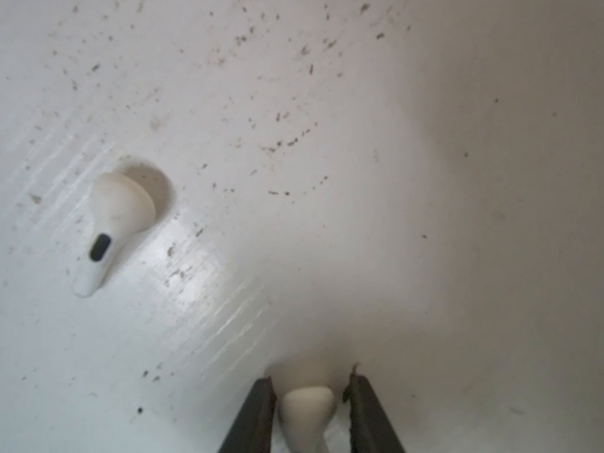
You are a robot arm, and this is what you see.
> Rotating the picture 90 degrees counterclockwise, which would sit farther left, the loose earbud at (114, 224) or the held earbud at (305, 424)?
the loose earbud
> To separate the held earbud at (305, 424) from the loose earbud at (114, 224) by inserting the gripper between them, on which side of the loose earbud at (114, 224) does it enter in the image, left or right?
right
> Cutting away the image from the bottom up, is the held earbud at (305, 424) gone before the loose earbud at (114, 224)?
yes
> Sweeping a sheet leftward across the whole view, which ends up covered first: the held earbud at (305, 424) or the loose earbud at (114, 224)?
the held earbud
